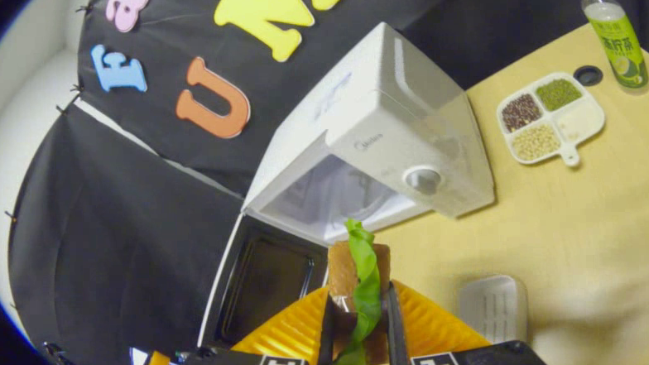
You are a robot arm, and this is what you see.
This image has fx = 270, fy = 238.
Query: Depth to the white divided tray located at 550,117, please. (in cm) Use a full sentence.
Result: In this image, the depth of the white divided tray located at 550,117 is roughly 27.6 cm.
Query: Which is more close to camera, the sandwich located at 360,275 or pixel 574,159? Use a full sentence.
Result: Weighing the sandwich located at 360,275 against pixel 574,159 for camera distance, the nearer is the sandwich located at 360,275.
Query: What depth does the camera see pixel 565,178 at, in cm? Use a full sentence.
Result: In camera coordinates, pixel 565,178 has a depth of 23.6 cm.
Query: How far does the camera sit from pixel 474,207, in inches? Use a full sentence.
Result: The depth of pixel 474,207 is 12.8 in.
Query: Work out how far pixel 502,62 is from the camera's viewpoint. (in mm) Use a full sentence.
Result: The camera sees pixel 502,62 at a depth of 472 mm.
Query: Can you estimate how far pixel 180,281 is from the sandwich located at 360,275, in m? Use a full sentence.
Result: The real-world distance between the sandwich located at 360,275 and pixel 180,281 is approximately 1.310 m.
